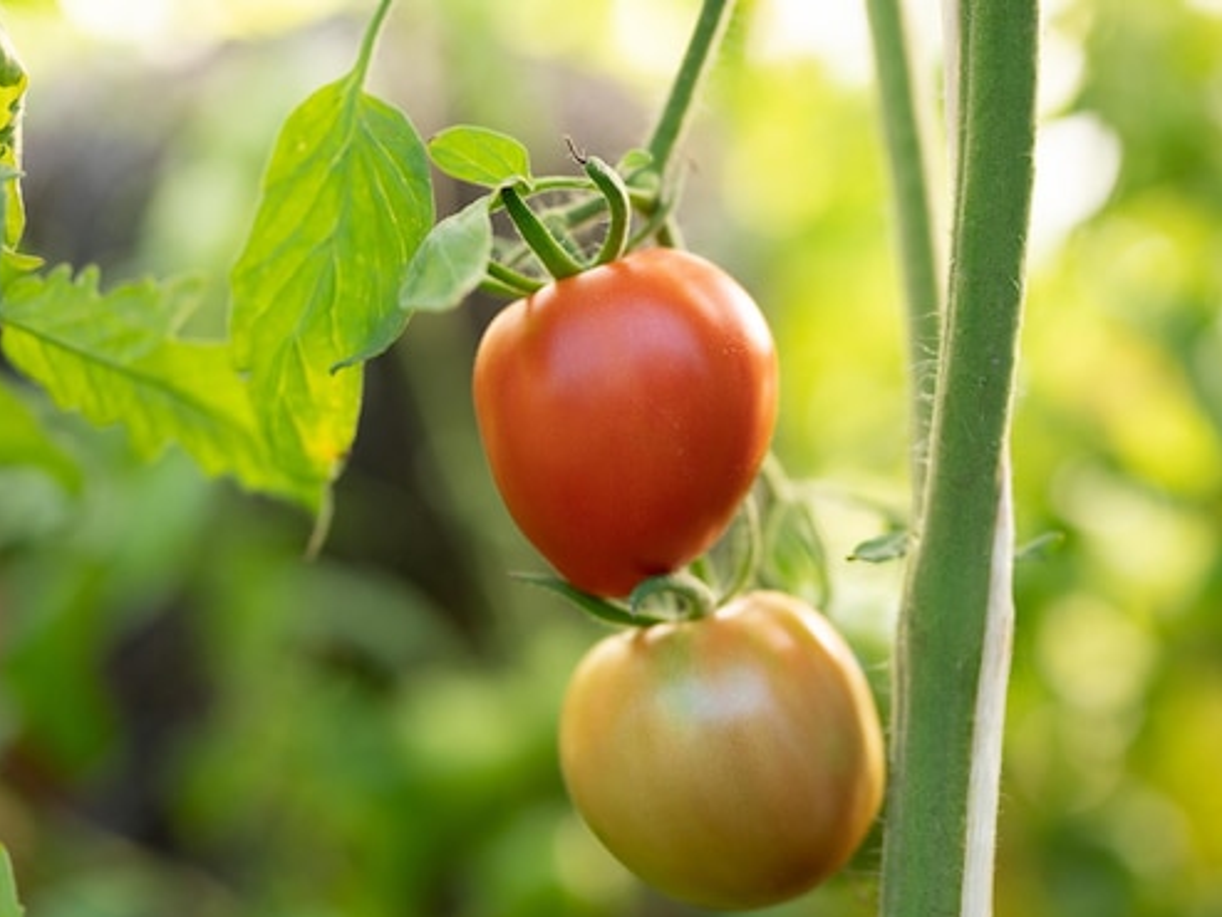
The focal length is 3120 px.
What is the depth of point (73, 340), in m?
0.63
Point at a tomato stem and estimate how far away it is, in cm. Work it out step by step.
Pixel: (613, 209)
Edge pixels: (603, 162), (615, 258)
Apparent size = sqrt((615 - 603)**2 + (258 - 162)**2) = 97 px
True size ~ 1.7 cm
Depth = focal length * true size / apparent size = 3120 * 1.7 / 97 = 54.7 cm
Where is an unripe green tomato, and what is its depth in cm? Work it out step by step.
Pixel: (727, 752)
Edge pixels: (561, 729), (883, 772)
Apparent size = sqrt((883 - 561)**2 + (772 - 729)**2) = 325 px
True size ~ 5.9 cm
Depth = focal length * true size / apparent size = 3120 * 5.9 / 325 = 56.6 cm
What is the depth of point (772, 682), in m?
0.57
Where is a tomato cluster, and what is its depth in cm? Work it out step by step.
Pixel: (638, 506)
Edge pixels: (588, 273), (767, 903)
Apparent size = sqrt((767 - 588)**2 + (903 - 273)**2) = 655 px
True size ~ 11.8 cm
Depth = focal length * true size / apparent size = 3120 * 11.8 / 655 = 56.2 cm
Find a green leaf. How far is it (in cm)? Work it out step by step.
Pixel: (325, 268)
Edge pixels: (291, 467), (355, 75)
Apparent size = sqrt((355 - 291)**2 + (467 - 75)**2) = 397 px
True size ~ 7.0 cm
Depth = focal length * true size / apparent size = 3120 * 7.0 / 397 = 55.0 cm
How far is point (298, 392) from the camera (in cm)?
56.5
